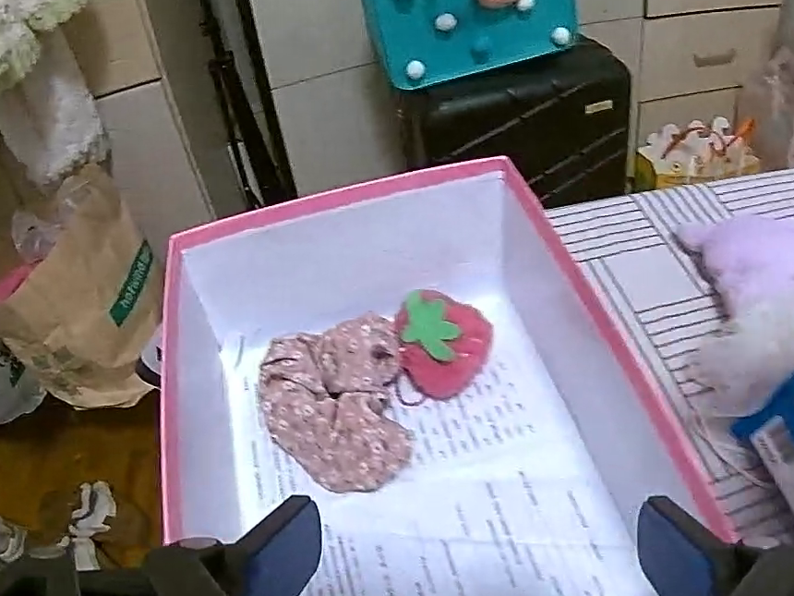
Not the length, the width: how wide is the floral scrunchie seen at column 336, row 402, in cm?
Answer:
7.3 cm
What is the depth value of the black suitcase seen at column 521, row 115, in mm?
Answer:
970 mm
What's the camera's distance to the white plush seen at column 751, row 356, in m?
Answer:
0.372 m
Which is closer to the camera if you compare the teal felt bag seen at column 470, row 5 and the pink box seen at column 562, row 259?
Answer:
The pink box
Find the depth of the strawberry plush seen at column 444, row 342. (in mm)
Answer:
400 mm
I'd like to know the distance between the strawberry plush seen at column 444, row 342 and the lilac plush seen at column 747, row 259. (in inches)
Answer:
8.4 in
